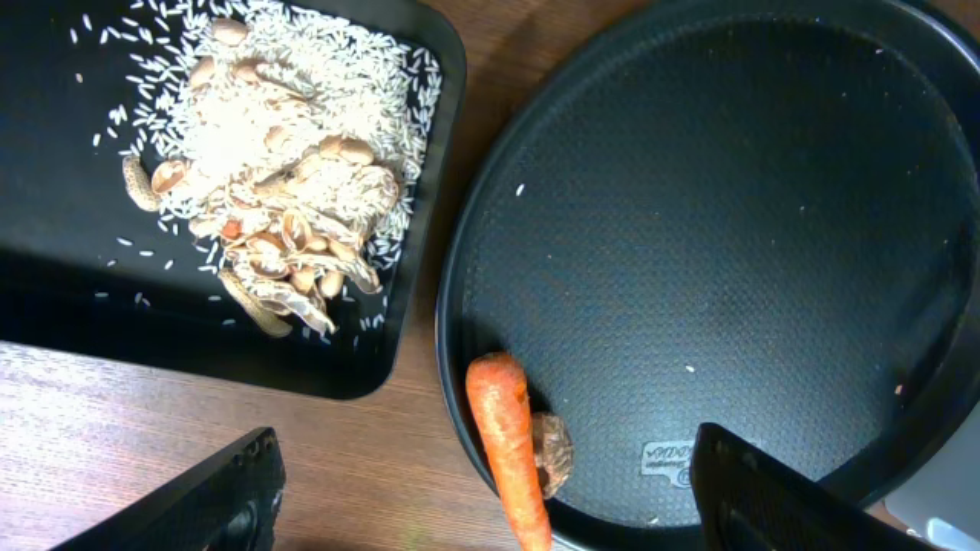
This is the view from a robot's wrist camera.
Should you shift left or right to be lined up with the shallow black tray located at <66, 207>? Left.
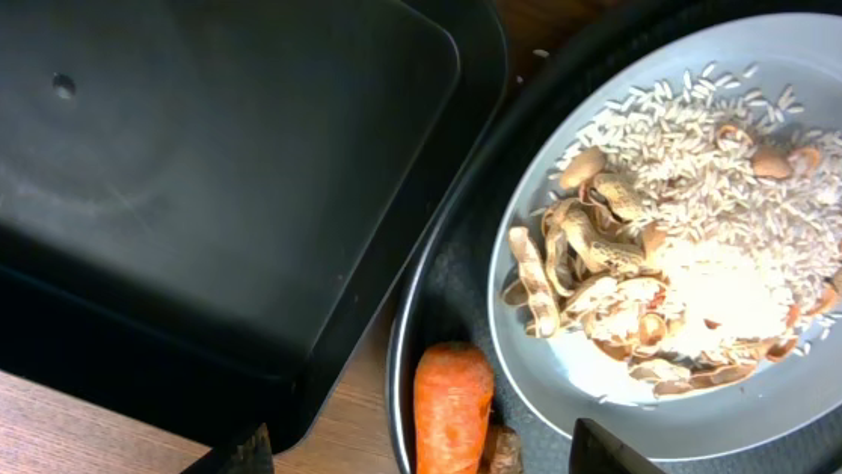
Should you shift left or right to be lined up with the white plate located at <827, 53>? Right.
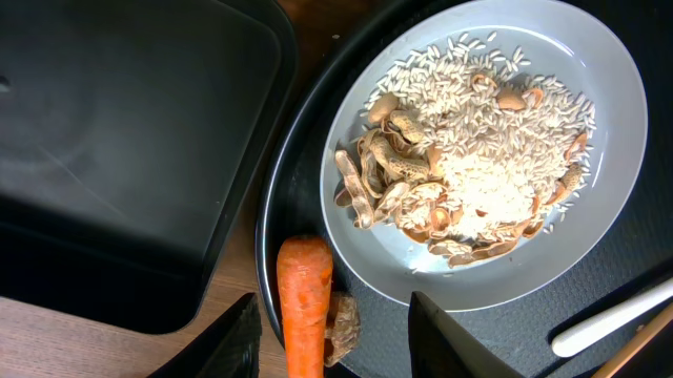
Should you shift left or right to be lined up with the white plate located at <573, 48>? Right.
